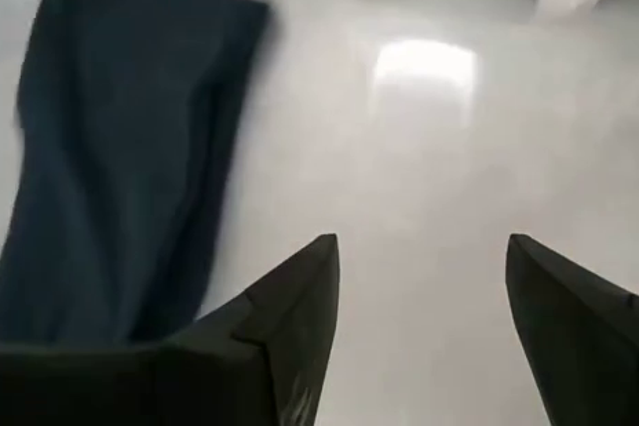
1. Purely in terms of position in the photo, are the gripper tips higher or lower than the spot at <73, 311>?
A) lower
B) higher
B)
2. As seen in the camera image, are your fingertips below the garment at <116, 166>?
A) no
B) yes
B)
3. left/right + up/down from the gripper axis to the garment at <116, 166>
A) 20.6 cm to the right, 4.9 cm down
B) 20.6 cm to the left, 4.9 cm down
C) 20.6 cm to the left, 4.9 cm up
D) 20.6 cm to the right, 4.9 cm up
B)
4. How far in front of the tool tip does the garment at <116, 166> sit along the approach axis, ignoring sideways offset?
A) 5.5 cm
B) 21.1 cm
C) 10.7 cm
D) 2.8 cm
B)
